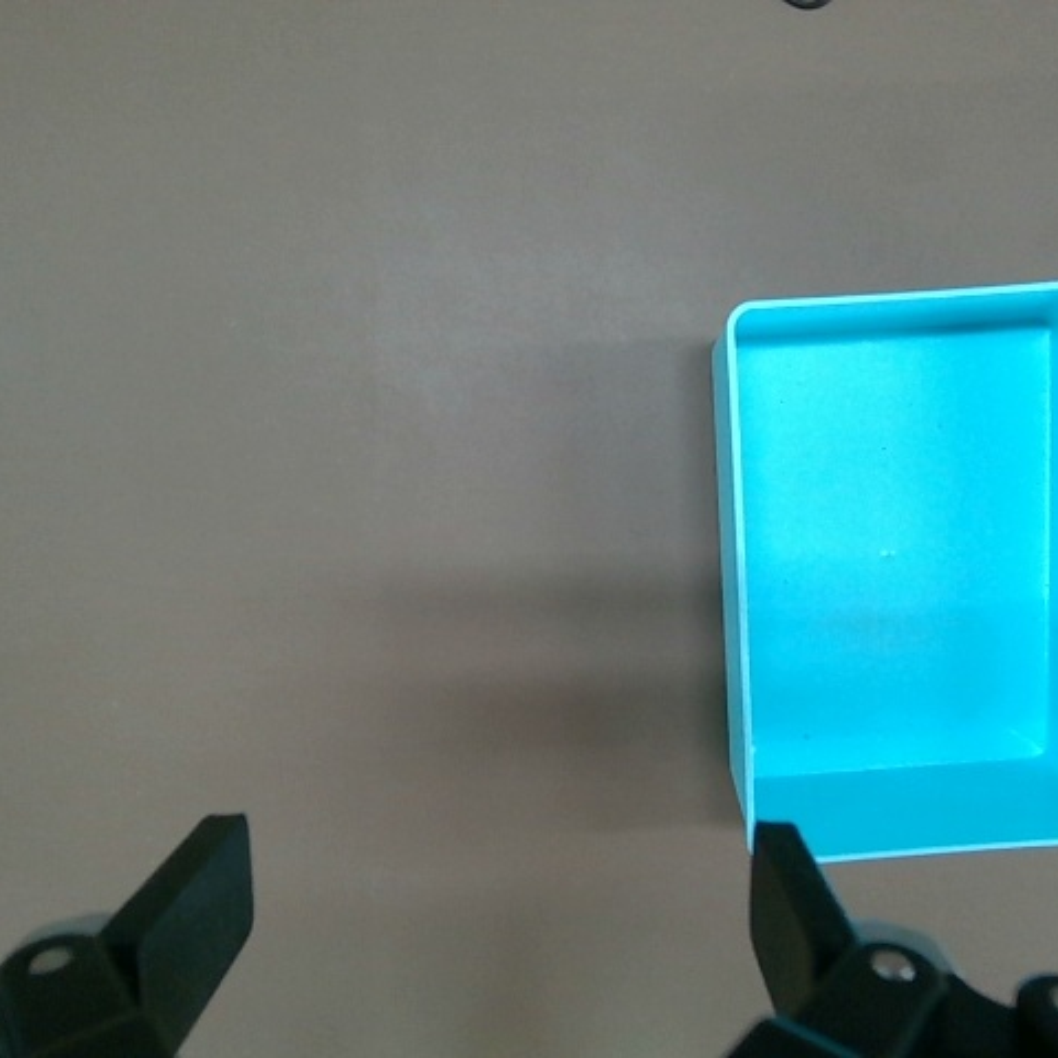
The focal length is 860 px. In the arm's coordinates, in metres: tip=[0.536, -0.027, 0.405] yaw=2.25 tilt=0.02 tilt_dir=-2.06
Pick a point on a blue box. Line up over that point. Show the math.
Blue box: at (951, 300)
Going straight down, the gripper lands at: (547, 562)
Offset right in the picture ≈ 0.222 m
Offset up in the picture ≈ 0.154 m
Picture right, in the arm's axes = (cos(yaw), sin(yaw)) = (cos(2.25), sin(2.25)) = (-0.628, 0.778)
Picture up, in the arm's axes = (-sin(yaw), cos(yaw)) = (-0.778, -0.628)
Move = offset right × picture right + offset up × picture up = 0.222 × (-0.628, 0.778) + 0.154 × (-0.778, -0.628) = (-0.259, 0.076) m
Goal = tip + move = (0.536, -0.027) + (-0.259, 0.076) = (0.277, 0.049) m
Distance to move = √((-0.259)² + 0.076²) = 0.270 m
Lined up before the move (within 0.02 m)? 0.270 ≥ 0.02, so no
